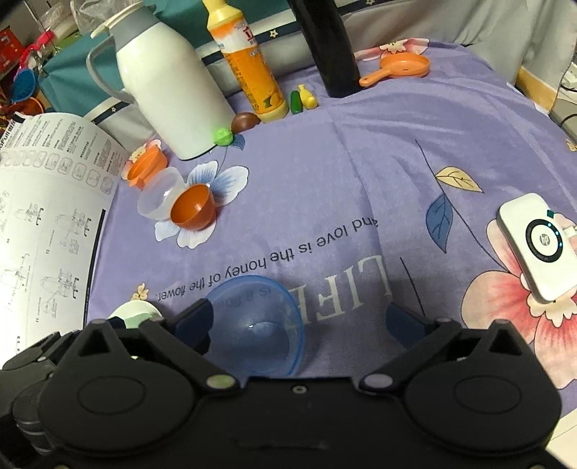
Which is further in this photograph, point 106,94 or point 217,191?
point 106,94

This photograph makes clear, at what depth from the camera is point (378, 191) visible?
0.276 m

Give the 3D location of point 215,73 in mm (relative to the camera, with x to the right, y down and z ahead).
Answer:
(-171, -340, 459)

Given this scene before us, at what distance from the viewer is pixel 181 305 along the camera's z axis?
0.290 m

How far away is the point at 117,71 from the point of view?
1.429 ft

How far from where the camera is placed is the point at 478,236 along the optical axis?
207 millimetres

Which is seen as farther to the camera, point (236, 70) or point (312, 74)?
point (312, 74)

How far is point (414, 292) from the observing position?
8.21 inches

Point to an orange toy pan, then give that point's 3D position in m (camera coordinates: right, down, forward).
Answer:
(399, 67), at (0.186, -0.313, 0.393)

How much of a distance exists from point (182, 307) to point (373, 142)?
0.310 meters

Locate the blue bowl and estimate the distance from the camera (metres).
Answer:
(255, 325), 0.246 metres

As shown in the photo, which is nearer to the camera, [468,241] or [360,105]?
[468,241]

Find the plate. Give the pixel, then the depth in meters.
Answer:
(133, 312), 0.291 meters

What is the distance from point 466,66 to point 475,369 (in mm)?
531

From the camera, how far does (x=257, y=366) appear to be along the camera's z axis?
0.223 metres

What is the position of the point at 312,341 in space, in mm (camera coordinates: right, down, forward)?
(12, 89, 219)

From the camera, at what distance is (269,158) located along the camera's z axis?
1.231ft

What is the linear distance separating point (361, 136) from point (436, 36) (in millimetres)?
355

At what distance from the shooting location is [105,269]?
0.394 meters

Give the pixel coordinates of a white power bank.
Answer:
[534,248]

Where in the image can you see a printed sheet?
[47, 216]

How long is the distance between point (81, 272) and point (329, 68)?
601mm
